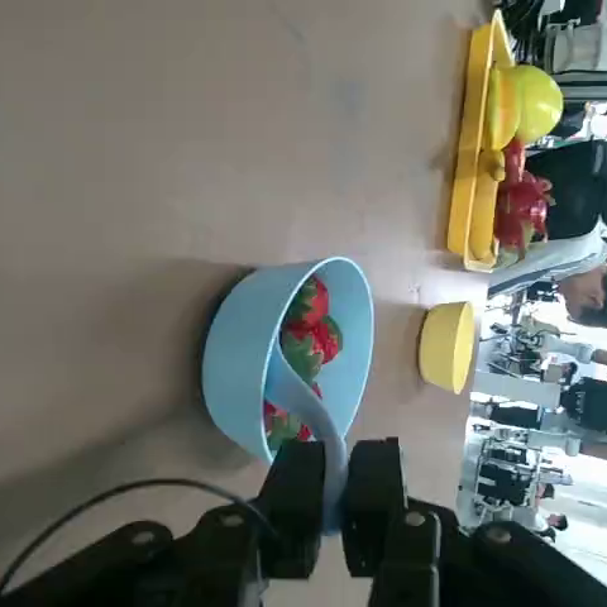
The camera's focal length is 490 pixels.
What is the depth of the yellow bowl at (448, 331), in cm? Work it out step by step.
Physical span ≈ 10.0 cm
Edges: (439, 386), (454, 304)
Apparent span = √((454 - 439)² + (386 - 304)²) = 83 px
Distance from the camera = focal length × physical span / apparent span = 490 × 10.0 / 83 = 59.0 cm
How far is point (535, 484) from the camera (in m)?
5.77
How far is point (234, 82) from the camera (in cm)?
23.7
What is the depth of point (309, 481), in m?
0.12
